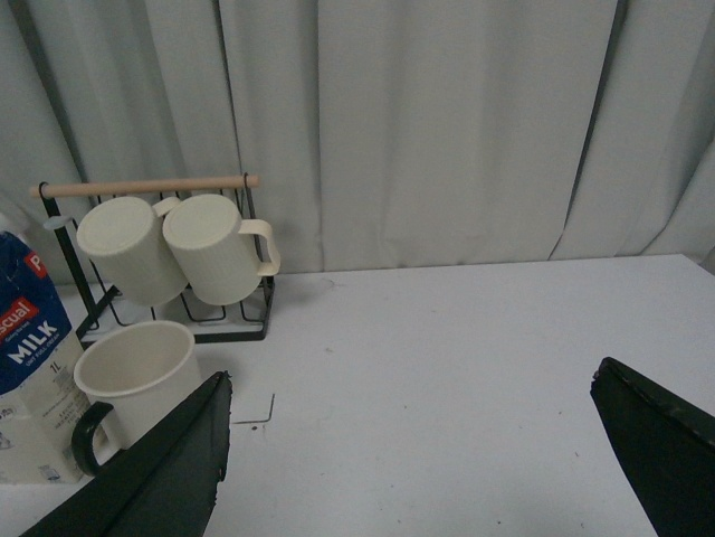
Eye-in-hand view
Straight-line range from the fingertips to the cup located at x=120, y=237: 15.9 inches.
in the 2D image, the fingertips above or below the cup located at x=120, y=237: Below.
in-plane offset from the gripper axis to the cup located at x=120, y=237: 9.3 inches to the left, 4.4 inches down.
